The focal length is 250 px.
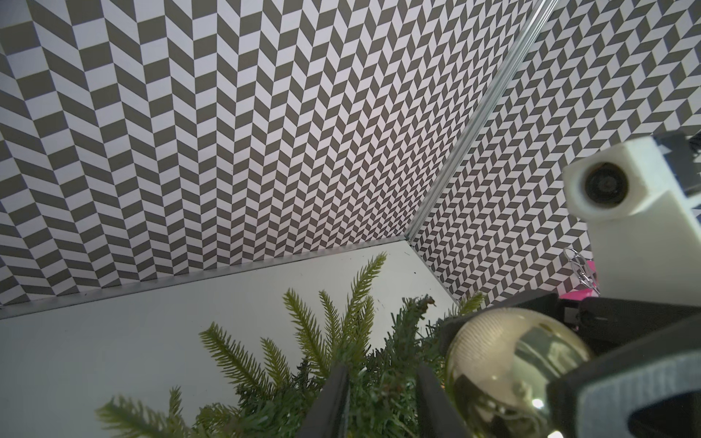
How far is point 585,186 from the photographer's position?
0.447 feet

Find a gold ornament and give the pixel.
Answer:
[512, 371]

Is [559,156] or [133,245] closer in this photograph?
[133,245]

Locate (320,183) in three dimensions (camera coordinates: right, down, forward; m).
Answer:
(-0.103, -0.100, 0.537)

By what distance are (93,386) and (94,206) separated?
24.1cm

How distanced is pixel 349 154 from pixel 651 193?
0.470 metres

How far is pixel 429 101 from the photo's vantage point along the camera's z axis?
55.6 cm

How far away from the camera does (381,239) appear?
847mm

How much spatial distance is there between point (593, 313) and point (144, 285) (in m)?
0.648

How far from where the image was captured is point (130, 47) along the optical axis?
0.276 metres

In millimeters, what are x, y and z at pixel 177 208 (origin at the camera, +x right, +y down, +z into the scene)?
(-323, -36, 414)

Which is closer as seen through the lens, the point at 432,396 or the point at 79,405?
the point at 432,396

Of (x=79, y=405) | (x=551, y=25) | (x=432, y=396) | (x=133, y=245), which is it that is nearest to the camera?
(x=432, y=396)

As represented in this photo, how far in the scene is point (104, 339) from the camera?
0.389 metres

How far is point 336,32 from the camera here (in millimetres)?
364

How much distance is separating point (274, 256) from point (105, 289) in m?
0.299

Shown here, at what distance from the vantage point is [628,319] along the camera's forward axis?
115mm

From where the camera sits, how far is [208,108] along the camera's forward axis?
1.130ft
